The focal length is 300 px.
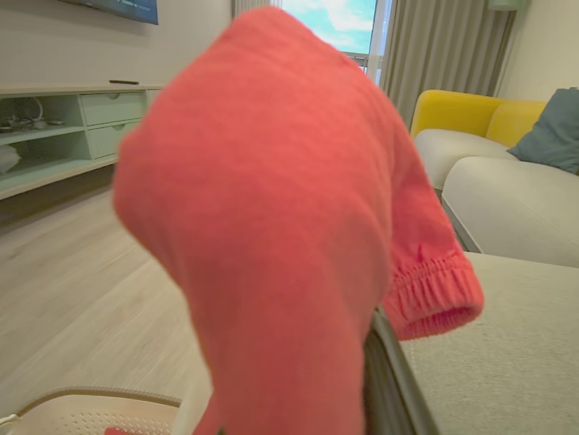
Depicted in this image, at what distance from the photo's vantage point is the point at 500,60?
117.69 inches

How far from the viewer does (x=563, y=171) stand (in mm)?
1181

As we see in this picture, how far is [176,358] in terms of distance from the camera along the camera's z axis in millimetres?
722

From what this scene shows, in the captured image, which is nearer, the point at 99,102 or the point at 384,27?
the point at 99,102

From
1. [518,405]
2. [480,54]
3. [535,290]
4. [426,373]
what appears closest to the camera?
[518,405]

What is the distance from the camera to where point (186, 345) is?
758mm

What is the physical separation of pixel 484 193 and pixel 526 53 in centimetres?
253.6

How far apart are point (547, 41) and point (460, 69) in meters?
0.96

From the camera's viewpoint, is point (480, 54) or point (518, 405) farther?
point (480, 54)

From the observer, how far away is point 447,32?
304.3 centimetres

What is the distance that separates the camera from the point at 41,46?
151.5 centimetres

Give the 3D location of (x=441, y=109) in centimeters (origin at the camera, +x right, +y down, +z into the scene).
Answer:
(135.7, -96.1, 252.3)

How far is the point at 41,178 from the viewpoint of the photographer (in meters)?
1.26

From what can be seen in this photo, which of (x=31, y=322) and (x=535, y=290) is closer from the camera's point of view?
(x=535, y=290)

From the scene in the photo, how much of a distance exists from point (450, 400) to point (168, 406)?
40.0 centimetres

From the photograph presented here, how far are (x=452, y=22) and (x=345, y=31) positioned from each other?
46.41 inches

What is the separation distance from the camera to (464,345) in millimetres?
304

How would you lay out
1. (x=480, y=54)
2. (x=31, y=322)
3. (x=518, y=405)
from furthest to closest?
(x=480, y=54), (x=31, y=322), (x=518, y=405)

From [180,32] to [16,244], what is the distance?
2123 mm

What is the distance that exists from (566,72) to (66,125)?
10.264 feet

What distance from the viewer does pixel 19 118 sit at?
1297 mm

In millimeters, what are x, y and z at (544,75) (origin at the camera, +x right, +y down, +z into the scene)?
(2109, -1181, 2204)

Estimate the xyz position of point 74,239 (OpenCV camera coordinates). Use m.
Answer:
(-0.785, 0.082, 1.194)
